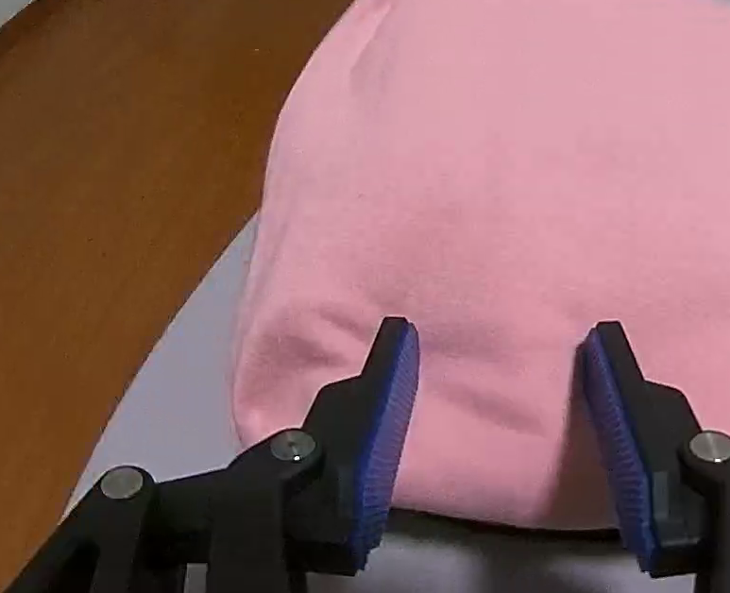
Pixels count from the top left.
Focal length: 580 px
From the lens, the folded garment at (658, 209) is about 12.4 cm away.
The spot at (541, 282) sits 12.1 cm from the camera.
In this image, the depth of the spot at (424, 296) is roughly 12.4 cm.
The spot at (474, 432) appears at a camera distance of 11.7 cm.
